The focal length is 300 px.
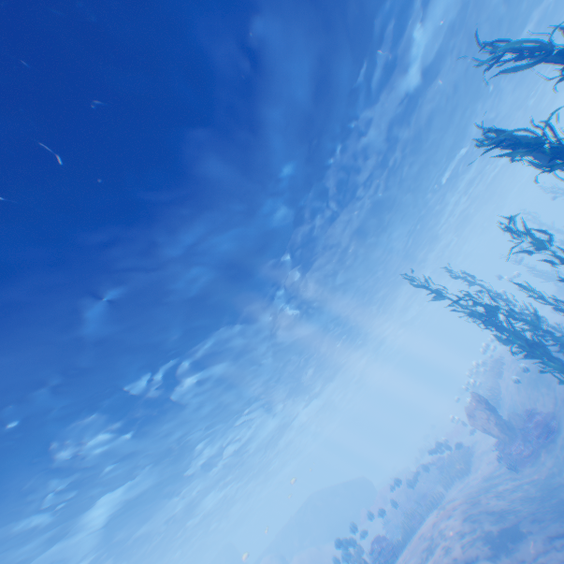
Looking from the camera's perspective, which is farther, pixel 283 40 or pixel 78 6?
pixel 283 40

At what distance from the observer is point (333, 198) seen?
14294mm

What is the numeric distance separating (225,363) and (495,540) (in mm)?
12457

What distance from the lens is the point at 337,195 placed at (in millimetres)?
14330

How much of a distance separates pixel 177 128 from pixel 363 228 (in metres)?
13.3

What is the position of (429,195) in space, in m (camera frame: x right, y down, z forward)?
(11.53, -6.77, 23.11)

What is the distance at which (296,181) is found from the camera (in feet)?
38.7

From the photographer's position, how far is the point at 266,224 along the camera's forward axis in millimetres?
12083

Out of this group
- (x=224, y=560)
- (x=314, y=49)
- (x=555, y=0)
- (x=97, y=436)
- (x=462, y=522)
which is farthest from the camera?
(x=224, y=560)

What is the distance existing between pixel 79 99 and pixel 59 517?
58.7 feet

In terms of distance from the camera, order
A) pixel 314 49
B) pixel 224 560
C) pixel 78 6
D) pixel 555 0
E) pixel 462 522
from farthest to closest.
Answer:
pixel 224 560 → pixel 555 0 → pixel 462 522 → pixel 314 49 → pixel 78 6

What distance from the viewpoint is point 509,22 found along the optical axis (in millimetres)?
16012

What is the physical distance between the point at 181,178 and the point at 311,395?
31.7 meters

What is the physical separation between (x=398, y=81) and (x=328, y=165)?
15.1 ft

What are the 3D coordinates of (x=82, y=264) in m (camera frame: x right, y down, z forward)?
(-5.27, -0.47, 8.01)

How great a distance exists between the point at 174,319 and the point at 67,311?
3707 millimetres

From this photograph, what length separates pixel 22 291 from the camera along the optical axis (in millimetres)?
7404

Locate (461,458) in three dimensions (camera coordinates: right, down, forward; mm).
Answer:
(11615, 11400, 19228)

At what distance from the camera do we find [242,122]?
28.8ft

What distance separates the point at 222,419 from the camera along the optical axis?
20.7 m

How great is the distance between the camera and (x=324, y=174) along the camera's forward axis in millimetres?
12737

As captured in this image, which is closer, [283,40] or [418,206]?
[283,40]

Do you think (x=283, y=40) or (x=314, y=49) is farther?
(x=314, y=49)
